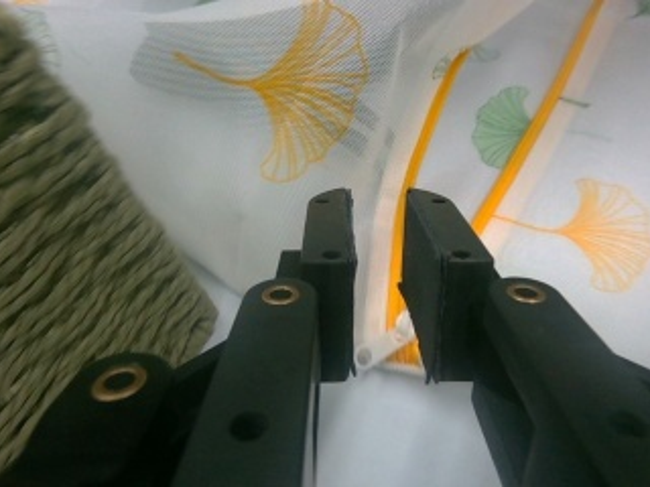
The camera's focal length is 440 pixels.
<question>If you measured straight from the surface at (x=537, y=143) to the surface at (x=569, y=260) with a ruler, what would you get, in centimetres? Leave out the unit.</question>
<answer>6.5</answer>
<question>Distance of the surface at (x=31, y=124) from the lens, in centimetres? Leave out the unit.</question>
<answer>9.0</answer>
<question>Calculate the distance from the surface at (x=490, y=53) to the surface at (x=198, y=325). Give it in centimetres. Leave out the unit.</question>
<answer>21.0</answer>
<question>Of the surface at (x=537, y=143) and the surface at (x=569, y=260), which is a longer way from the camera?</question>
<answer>surface at (x=537, y=143)</answer>
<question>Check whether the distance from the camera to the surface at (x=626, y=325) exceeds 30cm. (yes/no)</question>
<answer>no</answer>
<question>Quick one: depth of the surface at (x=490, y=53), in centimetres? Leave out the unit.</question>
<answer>24.2</answer>
